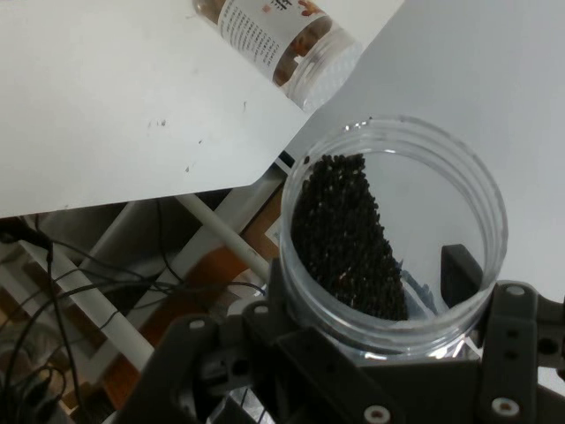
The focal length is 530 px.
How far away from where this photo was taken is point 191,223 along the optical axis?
1.469 meters

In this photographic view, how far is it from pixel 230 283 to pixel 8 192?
3.220 feet

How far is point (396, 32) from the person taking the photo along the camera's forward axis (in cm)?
97.5

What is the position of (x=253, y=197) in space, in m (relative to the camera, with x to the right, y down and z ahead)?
(-0.074, -0.036, 1.331)

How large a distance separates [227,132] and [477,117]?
20.79 inches

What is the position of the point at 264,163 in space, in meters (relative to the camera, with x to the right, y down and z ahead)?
(-0.031, -0.077, 0.860)

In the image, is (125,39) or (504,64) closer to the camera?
(125,39)

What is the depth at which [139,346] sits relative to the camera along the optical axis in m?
0.837

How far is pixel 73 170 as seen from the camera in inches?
17.67

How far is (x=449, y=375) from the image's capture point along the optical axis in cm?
11.2

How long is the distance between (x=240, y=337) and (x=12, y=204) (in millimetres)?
346

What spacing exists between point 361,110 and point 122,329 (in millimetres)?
652

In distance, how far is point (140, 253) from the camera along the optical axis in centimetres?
164.8

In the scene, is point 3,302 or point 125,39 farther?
point 3,302

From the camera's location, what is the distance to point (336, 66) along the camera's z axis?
0.382 m

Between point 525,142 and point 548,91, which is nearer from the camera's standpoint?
point 548,91

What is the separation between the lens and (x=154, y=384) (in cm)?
11.2
